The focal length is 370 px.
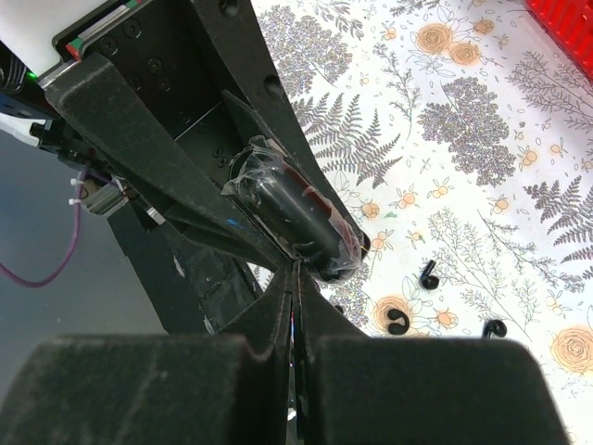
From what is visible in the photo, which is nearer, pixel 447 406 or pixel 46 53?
pixel 447 406

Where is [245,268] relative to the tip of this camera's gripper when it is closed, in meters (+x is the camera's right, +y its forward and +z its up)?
(-0.061, 0.289, -0.031)

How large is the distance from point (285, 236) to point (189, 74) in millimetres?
75

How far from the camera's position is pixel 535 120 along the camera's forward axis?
1.269 feet

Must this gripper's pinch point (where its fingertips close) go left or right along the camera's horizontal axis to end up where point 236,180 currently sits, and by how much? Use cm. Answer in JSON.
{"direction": "left", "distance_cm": 2.2}

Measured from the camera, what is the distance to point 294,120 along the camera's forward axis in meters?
0.15

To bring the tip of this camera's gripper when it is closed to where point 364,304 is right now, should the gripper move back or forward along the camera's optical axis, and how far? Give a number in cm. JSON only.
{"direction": "forward", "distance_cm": 24.6}

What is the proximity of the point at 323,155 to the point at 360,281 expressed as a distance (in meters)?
0.15

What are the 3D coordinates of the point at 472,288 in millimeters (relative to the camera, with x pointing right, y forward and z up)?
(180, 373, -64)

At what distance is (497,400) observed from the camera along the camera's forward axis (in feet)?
0.10

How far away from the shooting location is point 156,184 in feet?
0.43

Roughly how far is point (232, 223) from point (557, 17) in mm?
428

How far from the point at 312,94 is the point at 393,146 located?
0.12m

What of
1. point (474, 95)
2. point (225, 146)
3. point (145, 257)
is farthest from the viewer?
point (145, 257)

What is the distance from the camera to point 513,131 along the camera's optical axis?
39.0cm

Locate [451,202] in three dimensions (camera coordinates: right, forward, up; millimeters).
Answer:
(167, 392, 26)

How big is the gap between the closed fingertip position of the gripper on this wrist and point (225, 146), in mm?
70

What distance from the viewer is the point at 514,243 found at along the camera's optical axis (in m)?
0.37

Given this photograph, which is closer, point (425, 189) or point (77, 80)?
point (77, 80)

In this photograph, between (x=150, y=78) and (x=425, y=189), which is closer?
(x=150, y=78)

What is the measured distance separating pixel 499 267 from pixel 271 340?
365 millimetres

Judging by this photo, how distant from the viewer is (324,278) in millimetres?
150

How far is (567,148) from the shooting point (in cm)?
37.4

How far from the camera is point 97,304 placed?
478 mm

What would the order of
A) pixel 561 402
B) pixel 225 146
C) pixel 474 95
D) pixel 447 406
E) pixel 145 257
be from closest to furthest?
pixel 447 406 < pixel 225 146 < pixel 561 402 < pixel 474 95 < pixel 145 257

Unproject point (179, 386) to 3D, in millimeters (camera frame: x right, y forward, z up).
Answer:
(-10, 31, -14)

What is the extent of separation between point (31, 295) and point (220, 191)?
0.51 metres
